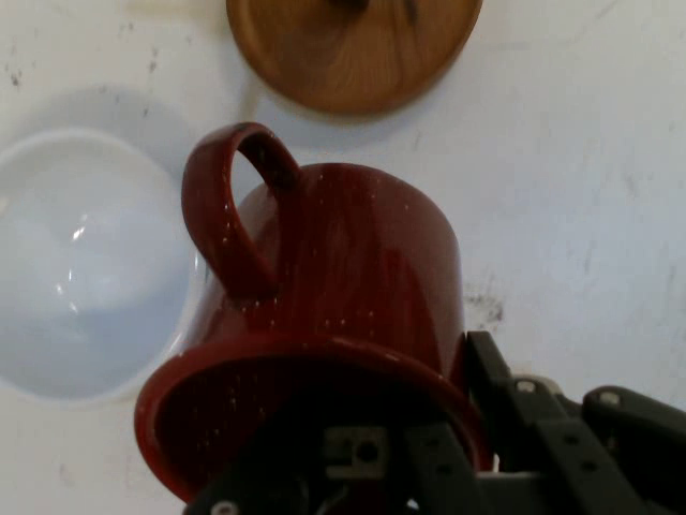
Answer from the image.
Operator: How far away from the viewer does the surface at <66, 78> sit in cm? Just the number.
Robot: 42.1
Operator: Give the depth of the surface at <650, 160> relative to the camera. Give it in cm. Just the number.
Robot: 35.2
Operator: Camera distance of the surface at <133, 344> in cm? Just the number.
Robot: 39.4
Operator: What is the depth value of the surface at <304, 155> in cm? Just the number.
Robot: 38.8
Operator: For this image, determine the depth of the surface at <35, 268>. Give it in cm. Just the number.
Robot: 40.0
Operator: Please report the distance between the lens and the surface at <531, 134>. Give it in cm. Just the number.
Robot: 36.4
